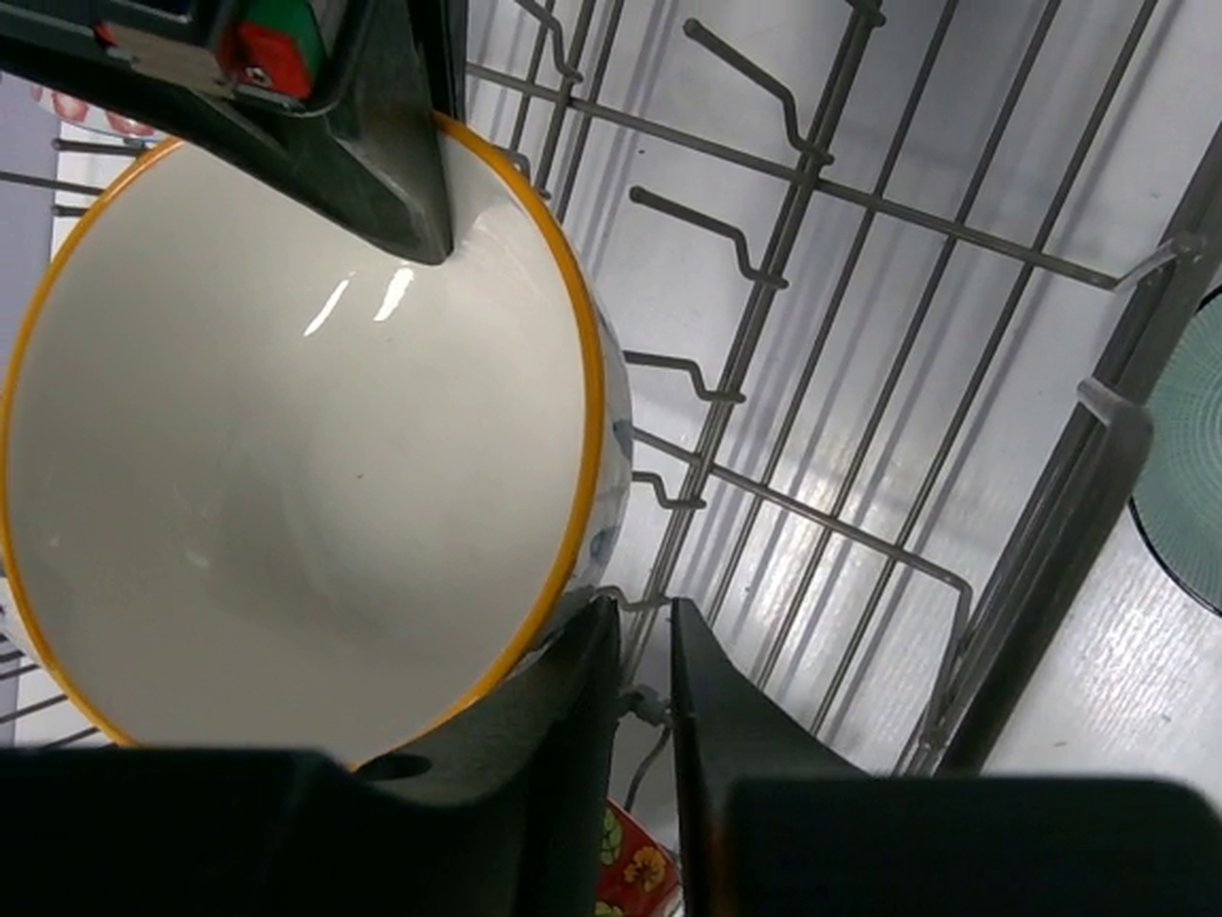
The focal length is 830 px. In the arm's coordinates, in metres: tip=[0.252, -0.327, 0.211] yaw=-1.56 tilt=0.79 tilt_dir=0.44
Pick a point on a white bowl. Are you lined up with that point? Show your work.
White bowl: pixel (312, 478)
Where the gripper would land if lowered vertically: (859, 481)
Offset right in the image ~ -0.076 m
Offset up in the image ~ 0.020 m
Image right, in the arm's axes = (cos(yaw), sin(yaw)) = (cos(-1.56), sin(-1.56)) = (0.011, -1.000)
Image up, in the arm's axes = (-sin(yaw), cos(yaw)) = (1.000, 0.011)
Move = offset right * image right + offset up * image up = -0.076 * (0.011, -1.000) + 0.020 * (1.000, 0.011) = (0.019, 0.076) m
Goal = tip + move = (0.252, -0.327) + (0.019, 0.076) = (0.271, -0.251) m
Distance to move = sqrt(0.019**2 + 0.076**2) = 0.078 m
Lined up (within 0.02 m)? 0.078 >= 0.02, so no
